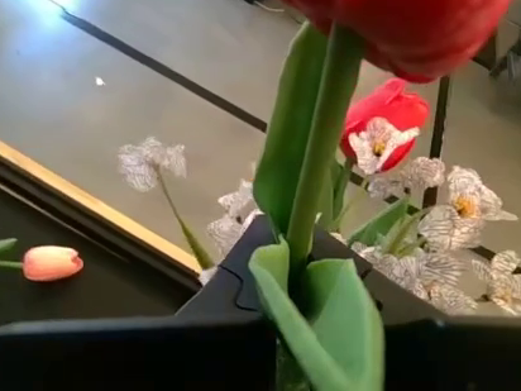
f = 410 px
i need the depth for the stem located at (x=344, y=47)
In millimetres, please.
Around 76 mm.
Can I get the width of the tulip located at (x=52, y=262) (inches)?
1.2 in or so.
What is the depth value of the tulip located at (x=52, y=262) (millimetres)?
Its depth is about 379 mm.
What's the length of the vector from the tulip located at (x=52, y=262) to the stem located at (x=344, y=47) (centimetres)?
Somewhere around 38.2 cm.
